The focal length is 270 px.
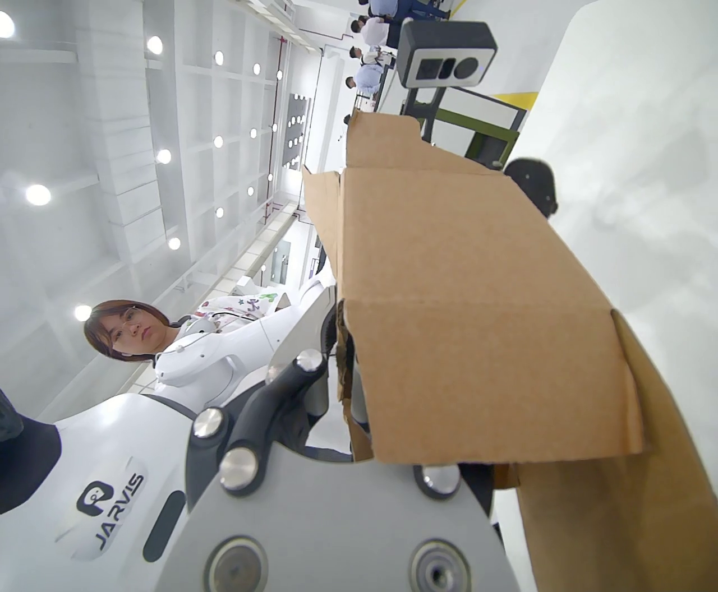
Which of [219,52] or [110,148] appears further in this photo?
[219,52]

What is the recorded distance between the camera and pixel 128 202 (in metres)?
3.962

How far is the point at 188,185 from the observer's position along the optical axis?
4758mm

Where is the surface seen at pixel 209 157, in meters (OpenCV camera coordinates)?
(-2.773, -2.329, 4.998)

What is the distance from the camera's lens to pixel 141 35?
3.364m

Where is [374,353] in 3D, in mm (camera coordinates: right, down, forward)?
(5, 17, 61)

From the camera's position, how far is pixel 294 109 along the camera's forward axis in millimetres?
6049

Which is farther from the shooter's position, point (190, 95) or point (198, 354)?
point (190, 95)

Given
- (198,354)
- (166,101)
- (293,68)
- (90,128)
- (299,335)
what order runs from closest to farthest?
(299,335) < (198,354) < (90,128) < (166,101) < (293,68)

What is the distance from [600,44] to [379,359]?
0.499 m

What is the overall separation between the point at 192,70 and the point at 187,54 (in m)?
0.226

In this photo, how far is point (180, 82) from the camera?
12.820 feet

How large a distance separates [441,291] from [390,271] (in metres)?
0.015

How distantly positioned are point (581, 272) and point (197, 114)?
232.86 inches

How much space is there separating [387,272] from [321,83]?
707.8 cm

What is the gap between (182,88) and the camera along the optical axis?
13.041ft

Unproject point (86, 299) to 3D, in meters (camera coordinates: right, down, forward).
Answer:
(-3.913, 0.307, 3.640)

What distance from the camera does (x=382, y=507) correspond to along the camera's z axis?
0.048 meters

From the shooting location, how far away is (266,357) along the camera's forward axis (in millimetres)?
523

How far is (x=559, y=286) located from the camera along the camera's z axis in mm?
74

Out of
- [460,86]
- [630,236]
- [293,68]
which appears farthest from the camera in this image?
[293,68]

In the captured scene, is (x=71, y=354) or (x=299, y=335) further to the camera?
(x=71, y=354)

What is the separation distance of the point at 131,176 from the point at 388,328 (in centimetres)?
539.8
